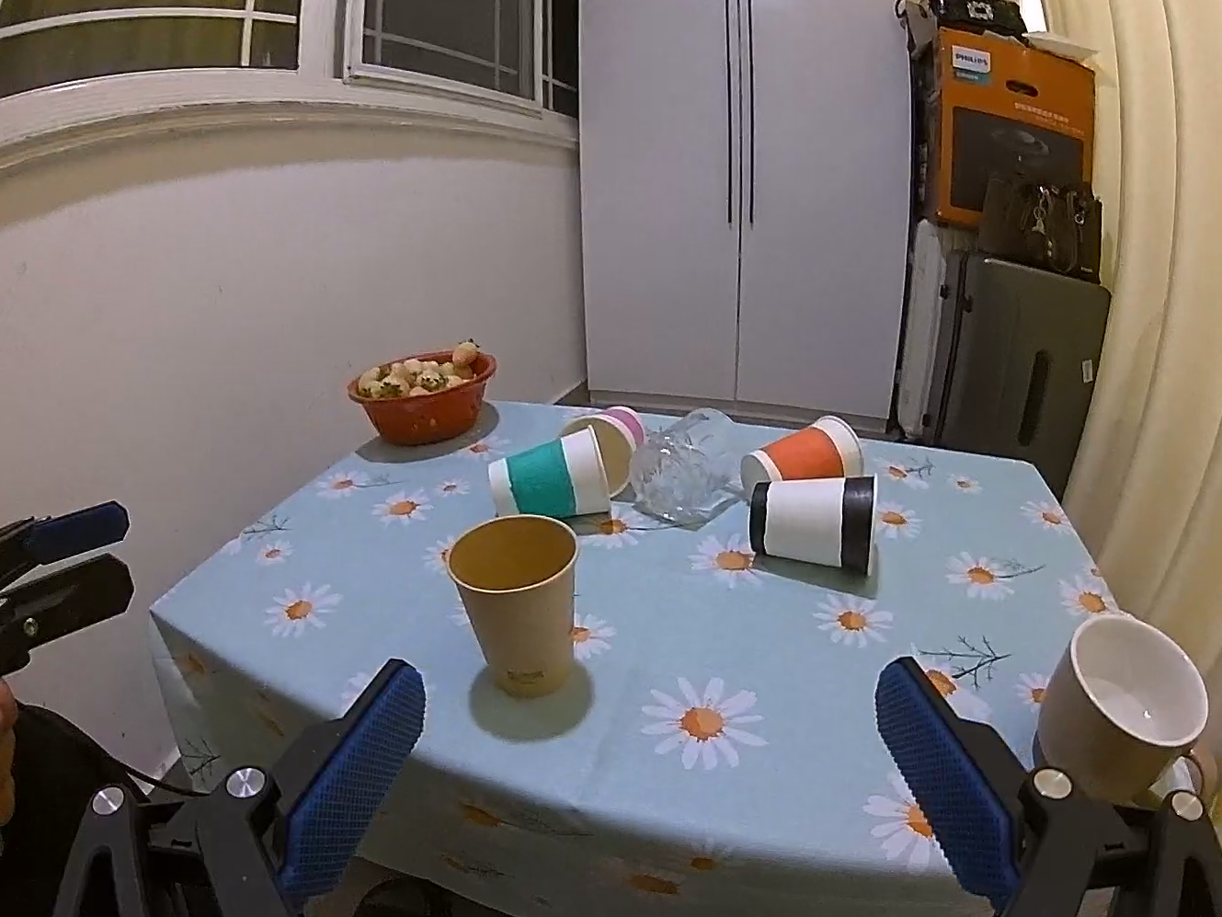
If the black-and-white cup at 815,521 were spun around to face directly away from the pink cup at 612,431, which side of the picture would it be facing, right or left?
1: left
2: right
2
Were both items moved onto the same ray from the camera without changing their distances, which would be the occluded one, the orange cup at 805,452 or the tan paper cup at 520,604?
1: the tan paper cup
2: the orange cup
2
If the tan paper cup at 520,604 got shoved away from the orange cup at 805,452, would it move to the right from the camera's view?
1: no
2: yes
1
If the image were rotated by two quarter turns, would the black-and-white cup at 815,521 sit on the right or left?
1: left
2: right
1
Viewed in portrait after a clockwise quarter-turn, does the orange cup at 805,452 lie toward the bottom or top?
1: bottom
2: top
1
